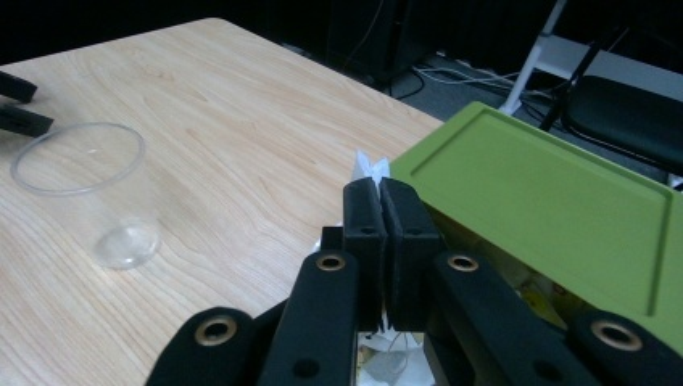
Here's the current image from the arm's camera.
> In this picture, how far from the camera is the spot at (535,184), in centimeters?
approximately 19.5 centimeters
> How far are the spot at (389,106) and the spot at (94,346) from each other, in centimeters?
approximately 40.8 centimeters
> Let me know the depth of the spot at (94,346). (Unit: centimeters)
approximately 22.4 centimeters
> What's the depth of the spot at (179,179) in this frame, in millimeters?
approximately 342 millimeters
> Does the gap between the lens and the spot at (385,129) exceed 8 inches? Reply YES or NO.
YES
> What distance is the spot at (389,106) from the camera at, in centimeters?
approximately 48.5 centimeters
